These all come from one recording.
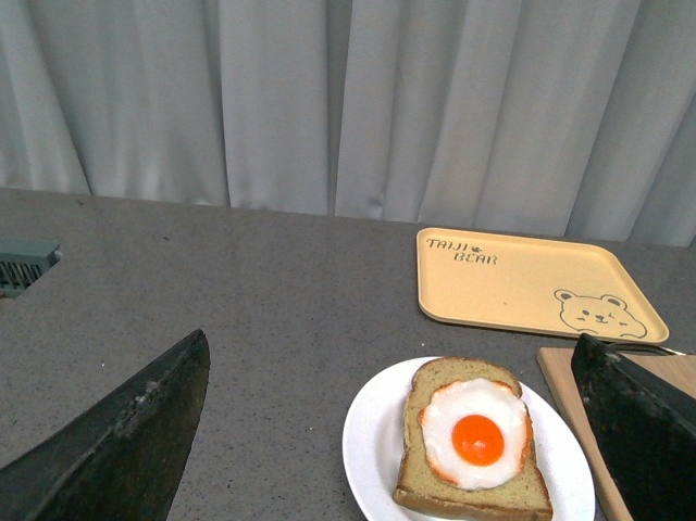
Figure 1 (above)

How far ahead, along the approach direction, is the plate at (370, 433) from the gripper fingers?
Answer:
16.9 cm.
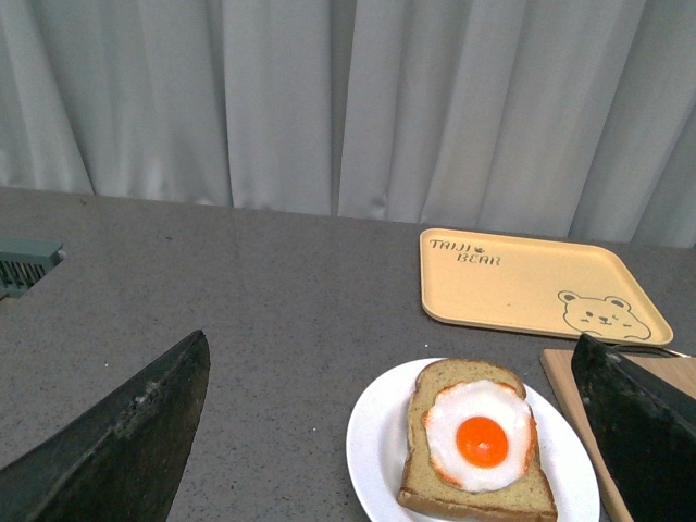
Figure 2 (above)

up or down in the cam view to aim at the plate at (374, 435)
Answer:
Down.
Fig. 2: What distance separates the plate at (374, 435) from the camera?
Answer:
36.6 cm.
